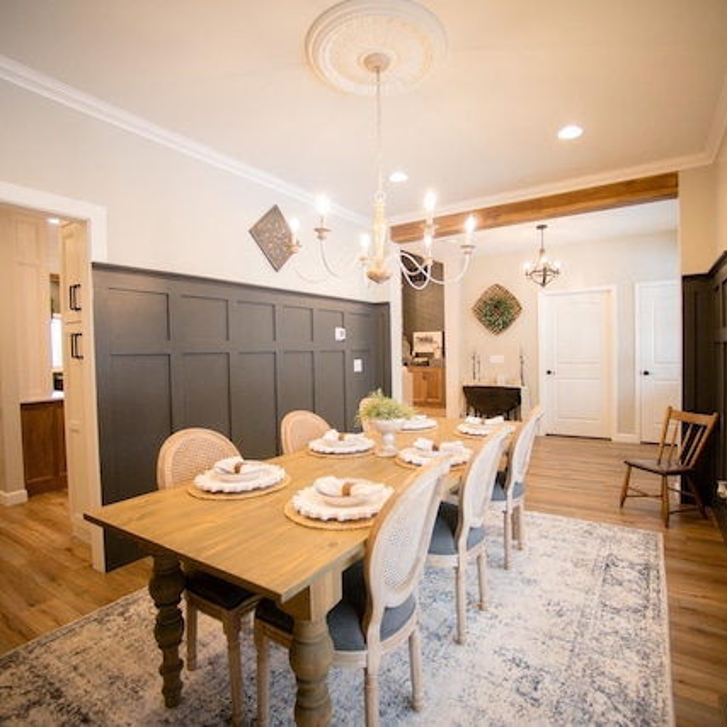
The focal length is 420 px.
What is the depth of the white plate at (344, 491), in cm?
141.6
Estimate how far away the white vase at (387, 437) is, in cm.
216.4
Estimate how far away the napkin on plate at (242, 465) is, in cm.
173.4
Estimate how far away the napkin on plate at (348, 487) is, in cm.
145.1
